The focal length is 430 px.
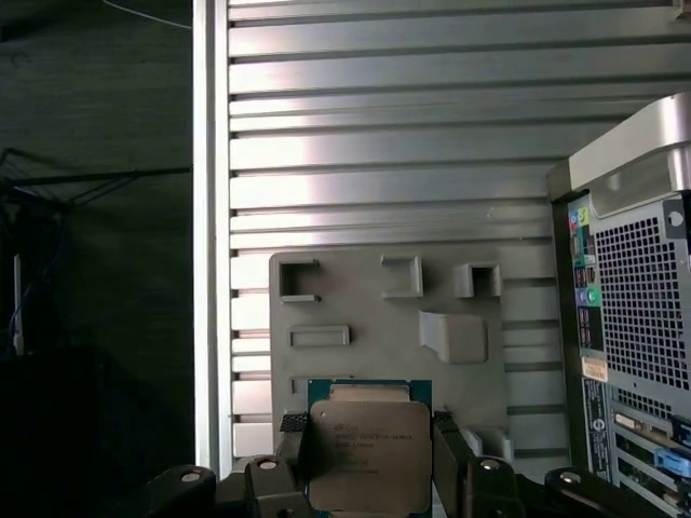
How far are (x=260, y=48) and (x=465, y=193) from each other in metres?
0.258

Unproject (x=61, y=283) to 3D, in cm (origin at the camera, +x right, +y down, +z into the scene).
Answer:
(-84.0, 5.9, 126.3)

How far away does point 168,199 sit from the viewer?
128.0 centimetres

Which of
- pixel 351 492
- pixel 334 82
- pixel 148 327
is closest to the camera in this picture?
pixel 351 492

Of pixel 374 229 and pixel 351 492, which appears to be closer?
pixel 351 492

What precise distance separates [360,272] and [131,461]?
1.163 m

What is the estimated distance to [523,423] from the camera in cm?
39.8

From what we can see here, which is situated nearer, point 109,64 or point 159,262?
point 159,262

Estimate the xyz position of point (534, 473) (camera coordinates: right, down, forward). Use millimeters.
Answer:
(178, 195, 394)

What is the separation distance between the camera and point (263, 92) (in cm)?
43.6

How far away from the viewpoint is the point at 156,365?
123.5 cm

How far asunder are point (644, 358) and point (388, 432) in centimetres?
24.8

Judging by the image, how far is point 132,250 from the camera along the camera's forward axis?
1.269 meters

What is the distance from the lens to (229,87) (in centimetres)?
43.8

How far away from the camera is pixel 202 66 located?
1.433 ft

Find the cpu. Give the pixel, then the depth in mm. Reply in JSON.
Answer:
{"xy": [366, 437], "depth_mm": 149}

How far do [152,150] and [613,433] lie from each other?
133.9cm

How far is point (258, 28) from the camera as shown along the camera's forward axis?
0.442m
